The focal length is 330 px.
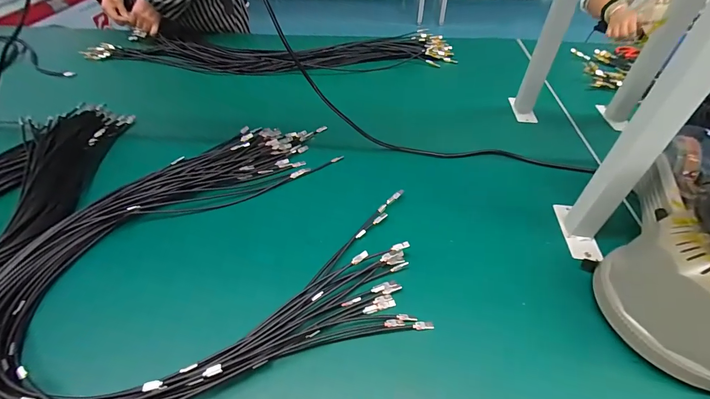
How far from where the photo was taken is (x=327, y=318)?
1.262ft

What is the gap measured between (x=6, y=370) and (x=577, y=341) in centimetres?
59.3

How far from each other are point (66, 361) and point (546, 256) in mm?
581

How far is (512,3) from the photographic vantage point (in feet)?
7.750

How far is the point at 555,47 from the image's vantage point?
0.611m

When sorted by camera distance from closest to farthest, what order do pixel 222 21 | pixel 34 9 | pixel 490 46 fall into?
pixel 490 46
pixel 222 21
pixel 34 9

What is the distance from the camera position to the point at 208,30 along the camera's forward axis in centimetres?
101.5

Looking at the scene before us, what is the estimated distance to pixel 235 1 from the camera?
1.060m

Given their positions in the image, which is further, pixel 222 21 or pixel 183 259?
pixel 222 21

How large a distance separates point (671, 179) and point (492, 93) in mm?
436

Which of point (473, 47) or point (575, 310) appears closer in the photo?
point (575, 310)

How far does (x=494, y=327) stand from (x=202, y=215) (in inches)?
17.52

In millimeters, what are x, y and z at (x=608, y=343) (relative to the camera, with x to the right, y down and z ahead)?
(277, 158, 366)

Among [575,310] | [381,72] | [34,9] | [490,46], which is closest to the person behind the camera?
[575,310]

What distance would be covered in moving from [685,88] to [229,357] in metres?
0.506

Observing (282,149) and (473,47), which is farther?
(473,47)

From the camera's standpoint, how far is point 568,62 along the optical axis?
826 mm

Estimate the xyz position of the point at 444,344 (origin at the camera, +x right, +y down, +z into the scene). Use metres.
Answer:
(0.111, 0.181, 0.415)

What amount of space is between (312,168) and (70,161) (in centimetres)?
40.4

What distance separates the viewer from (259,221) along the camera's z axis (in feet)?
2.011

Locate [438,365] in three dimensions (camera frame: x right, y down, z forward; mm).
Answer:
(103, 204, 409)

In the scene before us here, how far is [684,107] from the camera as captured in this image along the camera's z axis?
319mm

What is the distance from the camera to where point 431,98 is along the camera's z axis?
791mm
